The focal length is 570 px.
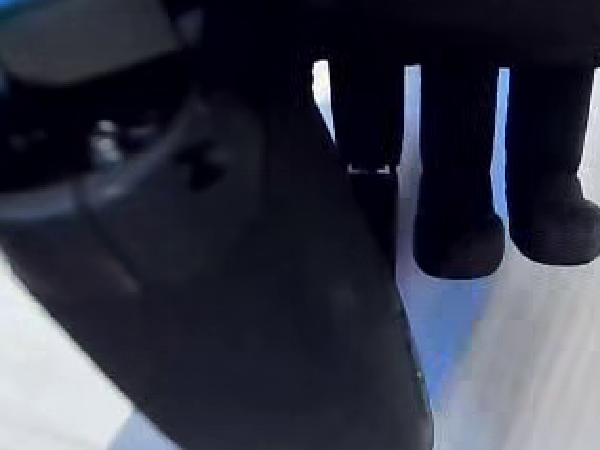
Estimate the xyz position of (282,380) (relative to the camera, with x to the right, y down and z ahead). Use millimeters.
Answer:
(-2, 18, 69)

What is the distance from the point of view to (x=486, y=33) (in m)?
0.058

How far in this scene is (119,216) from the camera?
53 mm

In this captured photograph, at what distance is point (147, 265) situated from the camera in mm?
57

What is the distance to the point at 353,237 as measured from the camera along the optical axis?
6.8 centimetres

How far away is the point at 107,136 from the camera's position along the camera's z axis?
54mm

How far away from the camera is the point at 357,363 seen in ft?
0.234

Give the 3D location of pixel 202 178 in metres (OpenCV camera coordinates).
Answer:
(-0.008, -0.004, 0.054)

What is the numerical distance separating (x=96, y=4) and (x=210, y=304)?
29 millimetres

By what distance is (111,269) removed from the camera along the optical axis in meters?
0.057

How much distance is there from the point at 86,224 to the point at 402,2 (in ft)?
0.113

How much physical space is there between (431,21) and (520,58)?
0.015 metres

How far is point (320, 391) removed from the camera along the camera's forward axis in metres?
0.071

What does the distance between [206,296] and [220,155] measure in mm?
15

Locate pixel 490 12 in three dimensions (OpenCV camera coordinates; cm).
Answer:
(1.9, -2.2, 5.5)

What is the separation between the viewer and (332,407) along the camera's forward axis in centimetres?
7.3

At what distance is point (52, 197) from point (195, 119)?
0.013m
